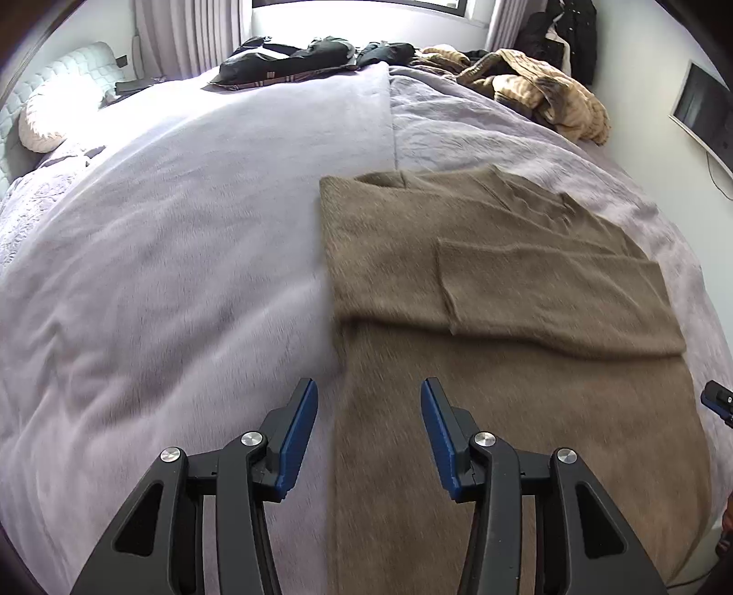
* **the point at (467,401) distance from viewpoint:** 5.7 inches
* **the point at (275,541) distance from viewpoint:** 4.0 inches
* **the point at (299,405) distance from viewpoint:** 3.7 inches
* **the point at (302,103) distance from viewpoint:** 13.9 inches
